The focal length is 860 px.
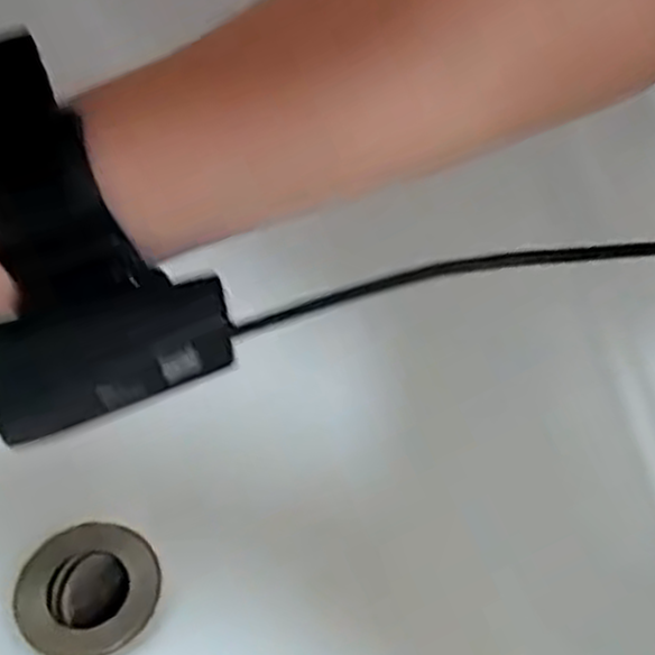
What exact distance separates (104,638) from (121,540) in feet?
0.142

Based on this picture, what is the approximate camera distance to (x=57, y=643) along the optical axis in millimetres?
371

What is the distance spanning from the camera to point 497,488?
30.0 centimetres

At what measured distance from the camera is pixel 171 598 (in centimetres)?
37.9

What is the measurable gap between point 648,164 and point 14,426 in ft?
0.999

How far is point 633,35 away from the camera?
250 millimetres

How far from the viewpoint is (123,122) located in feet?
0.821

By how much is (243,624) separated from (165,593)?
1.61 inches

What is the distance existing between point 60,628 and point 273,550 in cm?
9.5

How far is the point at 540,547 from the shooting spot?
283 mm

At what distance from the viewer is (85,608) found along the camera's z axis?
0.380m

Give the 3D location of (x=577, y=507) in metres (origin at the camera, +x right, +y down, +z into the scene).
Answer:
(0.083, 0.059, 0.285)

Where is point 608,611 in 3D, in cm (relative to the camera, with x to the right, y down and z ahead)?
(8.5, 8.6, 26.0)

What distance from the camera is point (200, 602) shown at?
37.2cm

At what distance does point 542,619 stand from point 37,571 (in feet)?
0.743

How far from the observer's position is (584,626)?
0.262 metres

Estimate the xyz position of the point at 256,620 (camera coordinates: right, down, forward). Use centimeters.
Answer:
(-2.9, 12.1, 36.2)

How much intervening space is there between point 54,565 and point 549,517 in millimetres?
224
